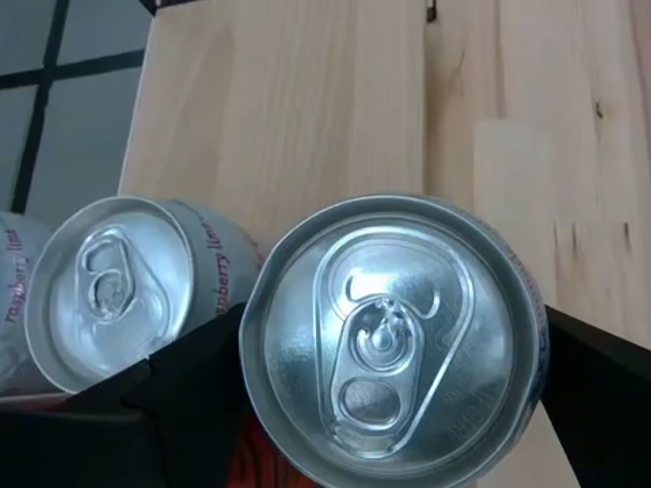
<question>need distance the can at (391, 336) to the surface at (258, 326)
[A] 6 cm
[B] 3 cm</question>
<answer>[B]</answer>
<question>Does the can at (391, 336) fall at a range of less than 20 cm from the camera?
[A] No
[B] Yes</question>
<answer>[B]</answer>
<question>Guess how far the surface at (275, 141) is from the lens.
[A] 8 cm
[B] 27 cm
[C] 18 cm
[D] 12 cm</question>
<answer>[B]</answer>
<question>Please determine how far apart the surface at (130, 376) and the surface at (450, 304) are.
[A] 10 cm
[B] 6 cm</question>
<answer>[B]</answer>
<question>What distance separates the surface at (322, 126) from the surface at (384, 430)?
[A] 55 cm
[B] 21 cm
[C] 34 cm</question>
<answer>[B]</answer>
